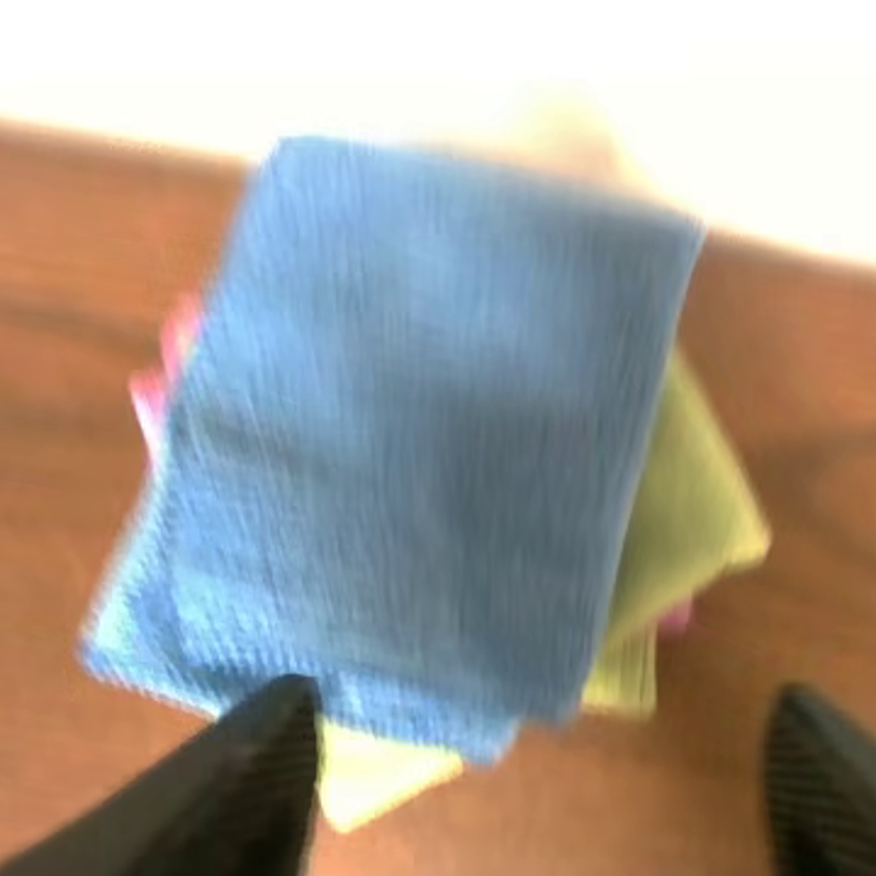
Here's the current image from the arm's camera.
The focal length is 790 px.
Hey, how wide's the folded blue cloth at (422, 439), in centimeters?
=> 11.5
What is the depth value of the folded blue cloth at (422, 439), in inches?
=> 7.9
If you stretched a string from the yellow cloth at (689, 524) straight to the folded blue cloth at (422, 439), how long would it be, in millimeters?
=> 78
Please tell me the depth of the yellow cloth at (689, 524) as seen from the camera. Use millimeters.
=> 222
